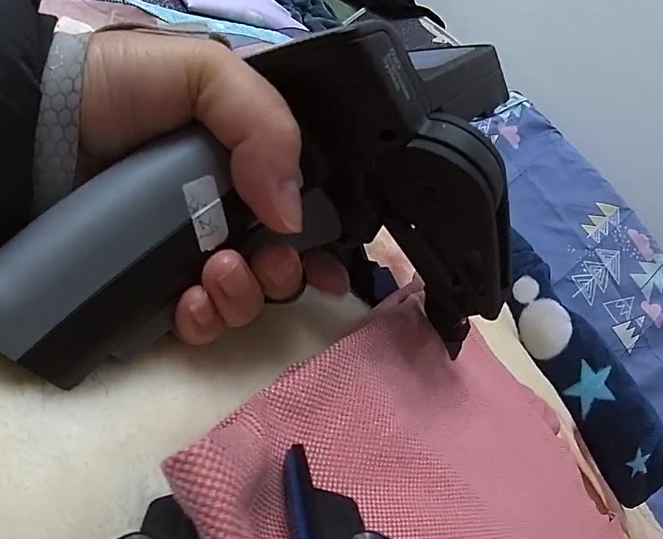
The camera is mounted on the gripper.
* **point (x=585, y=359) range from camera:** 399 millimetres
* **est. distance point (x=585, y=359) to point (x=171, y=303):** 422 millimetres
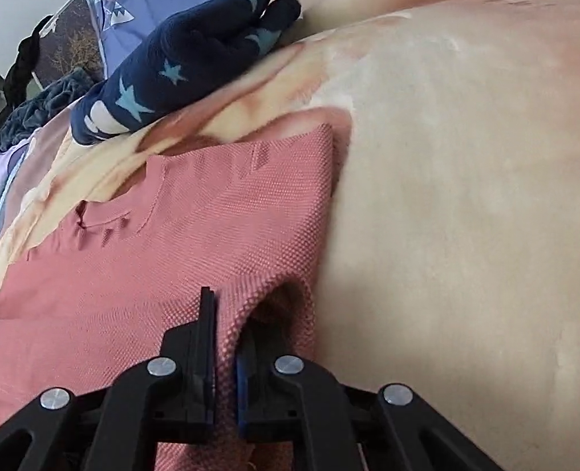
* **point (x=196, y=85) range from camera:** 297 millimetres
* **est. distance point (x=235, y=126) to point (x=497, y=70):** 181 millimetres
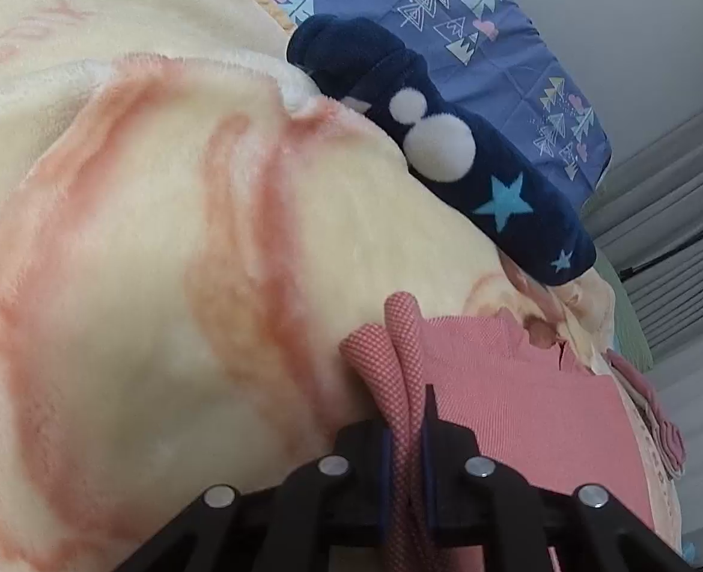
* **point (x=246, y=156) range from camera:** 145 millimetres
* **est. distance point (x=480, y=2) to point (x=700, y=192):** 1220 millimetres
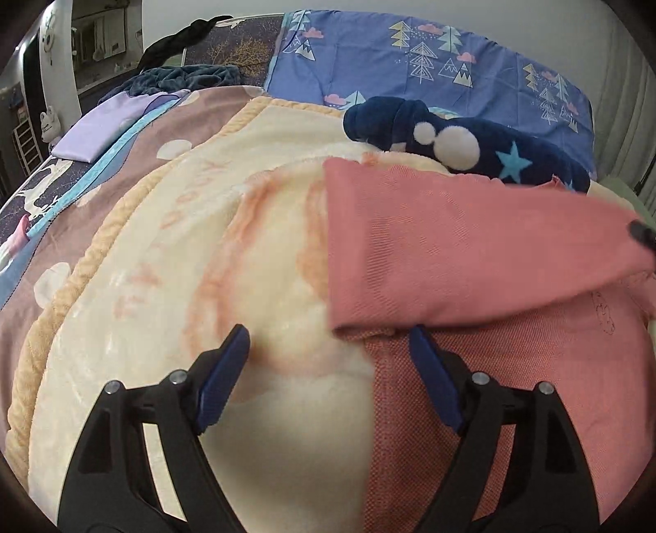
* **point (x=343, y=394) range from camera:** 106 millimetres
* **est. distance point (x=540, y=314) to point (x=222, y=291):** 207 millimetres
